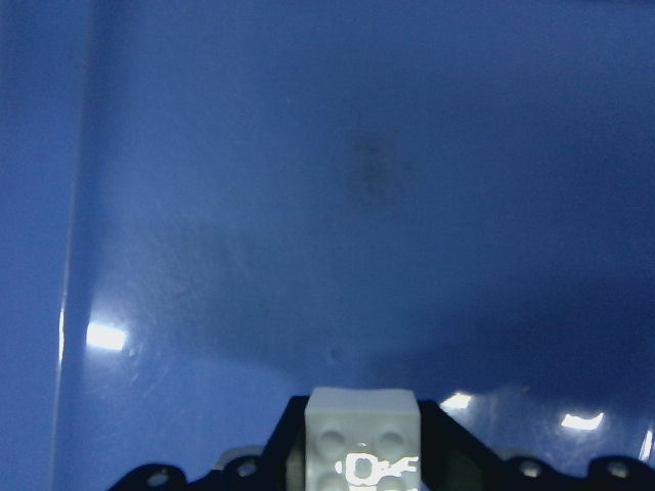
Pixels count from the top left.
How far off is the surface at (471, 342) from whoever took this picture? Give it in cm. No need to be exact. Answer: 16 centimeters from the camera.
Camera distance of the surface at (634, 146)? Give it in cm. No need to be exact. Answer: Close to 15 centimeters.
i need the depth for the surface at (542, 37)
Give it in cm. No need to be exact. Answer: 15 centimeters from the camera.
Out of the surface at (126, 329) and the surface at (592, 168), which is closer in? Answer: Looks like the surface at (592, 168).
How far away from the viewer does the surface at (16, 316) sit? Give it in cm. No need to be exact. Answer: 18 centimeters from the camera.
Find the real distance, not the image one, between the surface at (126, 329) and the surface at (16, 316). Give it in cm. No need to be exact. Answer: About 4 centimeters, straight-line.
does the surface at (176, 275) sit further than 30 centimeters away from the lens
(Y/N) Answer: N
